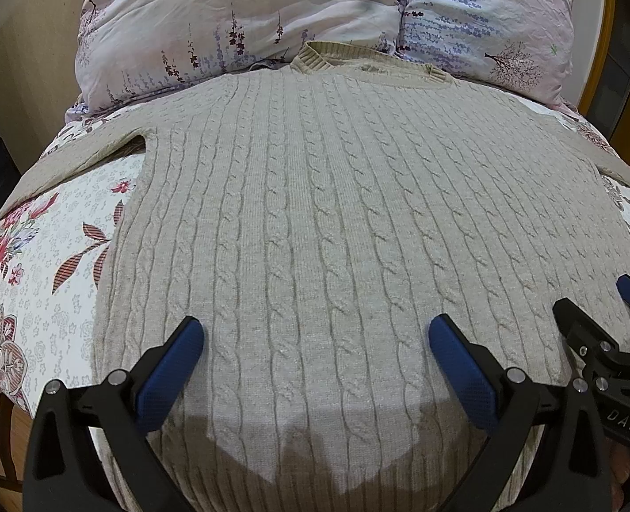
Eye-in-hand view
> Tell me how far into the scene the spot at pixel 417,343 sits, measured from the camera. Give it in metres.
0.108
> Tell me how far it is between the spot at pixel 246,36 and the spot at pixel 209,77. Give it in metres.
0.084
> I'm trying to figure out how much farther back the spot at pixel 246,36 is than the spot at pixel 366,144. Any idea in metres?
0.068
> Quick check: how far is the spot at pixel 204,326 from the spot at pixel 417,343 in metres?
0.094
> depth check: the spot at pixel 540,208 vs the spot at pixel 209,77, which is farther
spot at pixel 209,77
> What is the depth value of the spot at pixel 452,66 in metres?
0.330
